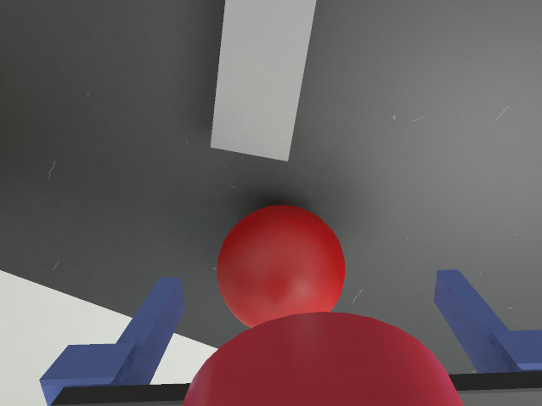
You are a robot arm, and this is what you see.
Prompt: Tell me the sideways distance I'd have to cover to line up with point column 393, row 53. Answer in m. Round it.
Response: Right 0.04m.

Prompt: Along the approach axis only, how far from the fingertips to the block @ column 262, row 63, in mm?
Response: 23mm.

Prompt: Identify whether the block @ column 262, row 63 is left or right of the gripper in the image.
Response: Left.

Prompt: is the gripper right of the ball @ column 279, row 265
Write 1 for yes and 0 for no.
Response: 1

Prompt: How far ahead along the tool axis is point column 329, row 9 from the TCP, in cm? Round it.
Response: 5cm.

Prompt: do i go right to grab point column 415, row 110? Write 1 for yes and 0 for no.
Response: 1

